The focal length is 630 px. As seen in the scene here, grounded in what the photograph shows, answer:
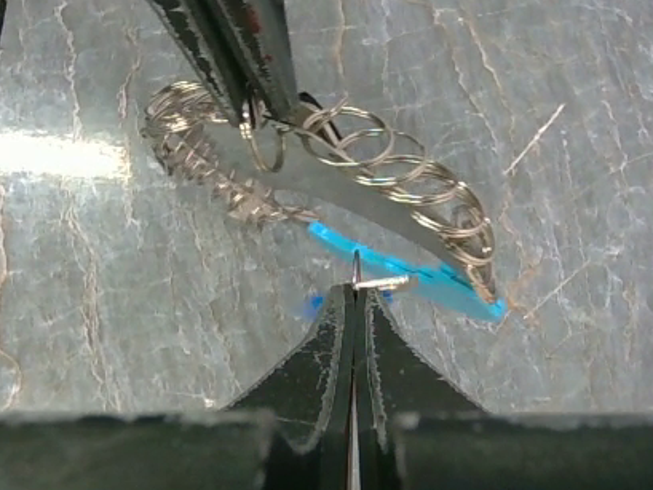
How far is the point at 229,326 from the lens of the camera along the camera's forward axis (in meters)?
0.334

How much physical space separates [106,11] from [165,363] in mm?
191

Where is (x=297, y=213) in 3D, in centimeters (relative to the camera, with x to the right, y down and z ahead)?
(-1.5, -1.7, 33.9)

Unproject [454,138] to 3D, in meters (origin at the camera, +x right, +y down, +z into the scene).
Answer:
(0.078, -0.065, 0.374)

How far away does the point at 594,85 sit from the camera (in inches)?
15.70

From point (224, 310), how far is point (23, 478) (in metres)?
0.304

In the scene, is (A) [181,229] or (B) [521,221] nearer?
(A) [181,229]

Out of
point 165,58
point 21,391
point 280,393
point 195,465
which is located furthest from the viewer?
point 165,58

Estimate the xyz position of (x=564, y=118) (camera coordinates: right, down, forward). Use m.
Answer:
(0.154, -0.081, 0.391)

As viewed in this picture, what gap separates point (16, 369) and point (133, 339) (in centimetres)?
5.5

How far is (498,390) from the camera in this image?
14.23 inches

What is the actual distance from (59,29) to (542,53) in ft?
0.945

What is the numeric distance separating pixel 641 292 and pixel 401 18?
23.1 cm

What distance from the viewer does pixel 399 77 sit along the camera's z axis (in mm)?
371

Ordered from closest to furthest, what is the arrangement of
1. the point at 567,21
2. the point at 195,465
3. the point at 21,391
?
the point at 195,465 < the point at 21,391 < the point at 567,21

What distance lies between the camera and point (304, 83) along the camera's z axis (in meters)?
0.358

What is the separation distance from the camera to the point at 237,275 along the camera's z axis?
0.338 meters

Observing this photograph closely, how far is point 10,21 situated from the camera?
1.081 feet

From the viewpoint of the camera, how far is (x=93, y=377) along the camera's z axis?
319 millimetres

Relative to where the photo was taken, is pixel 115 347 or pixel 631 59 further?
pixel 631 59

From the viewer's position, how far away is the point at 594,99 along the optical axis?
0.398m

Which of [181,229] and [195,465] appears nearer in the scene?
[195,465]

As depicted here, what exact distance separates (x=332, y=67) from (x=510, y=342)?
0.632 ft
